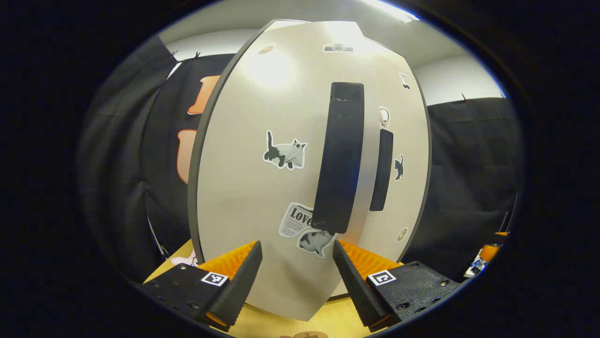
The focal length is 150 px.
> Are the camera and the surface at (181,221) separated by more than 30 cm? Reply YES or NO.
YES.
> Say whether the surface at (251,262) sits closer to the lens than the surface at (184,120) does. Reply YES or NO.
YES.
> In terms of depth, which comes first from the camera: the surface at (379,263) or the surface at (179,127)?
The surface at (379,263).
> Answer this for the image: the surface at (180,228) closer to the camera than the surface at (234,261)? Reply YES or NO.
NO.
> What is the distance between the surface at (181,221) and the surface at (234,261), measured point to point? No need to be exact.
81 cm.
